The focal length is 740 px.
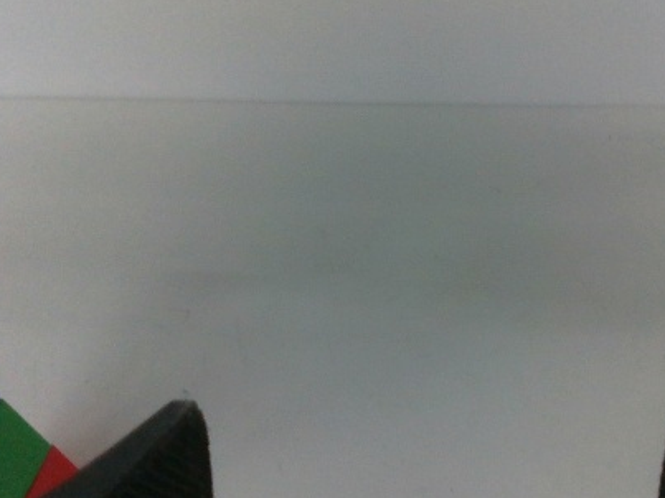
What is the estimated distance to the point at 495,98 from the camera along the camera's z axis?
0.590 meters

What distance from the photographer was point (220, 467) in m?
0.428

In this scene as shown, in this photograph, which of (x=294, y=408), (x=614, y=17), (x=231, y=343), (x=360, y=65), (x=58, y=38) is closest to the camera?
(x=294, y=408)

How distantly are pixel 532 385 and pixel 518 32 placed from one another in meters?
0.264

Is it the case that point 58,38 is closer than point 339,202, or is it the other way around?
point 339,202

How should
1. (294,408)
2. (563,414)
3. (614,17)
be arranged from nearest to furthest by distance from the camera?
(563,414) < (294,408) < (614,17)

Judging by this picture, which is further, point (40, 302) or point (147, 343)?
point (40, 302)

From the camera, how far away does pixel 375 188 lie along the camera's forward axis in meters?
0.557

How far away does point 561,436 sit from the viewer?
0.407m

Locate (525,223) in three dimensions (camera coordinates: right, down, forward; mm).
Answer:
(135, -18, 513)

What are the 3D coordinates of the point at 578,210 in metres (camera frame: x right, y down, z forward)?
(0.173, -0.027, 0.514)

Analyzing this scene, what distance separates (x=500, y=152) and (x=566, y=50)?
0.088 metres

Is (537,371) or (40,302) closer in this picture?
(537,371)

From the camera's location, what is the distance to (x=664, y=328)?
44.2cm

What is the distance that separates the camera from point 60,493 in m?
0.089

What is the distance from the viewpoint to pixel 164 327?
50.1 centimetres

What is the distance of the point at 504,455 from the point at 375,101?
12.71 inches

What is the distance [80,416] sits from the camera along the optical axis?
465mm

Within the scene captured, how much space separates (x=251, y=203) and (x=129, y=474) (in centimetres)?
47.9

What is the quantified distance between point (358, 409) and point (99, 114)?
0.376 meters

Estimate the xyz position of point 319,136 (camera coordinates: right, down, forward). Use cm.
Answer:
(-1.0, -9.1, 60.5)

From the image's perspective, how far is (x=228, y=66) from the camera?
2.028 feet

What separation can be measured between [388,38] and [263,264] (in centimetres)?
19.8
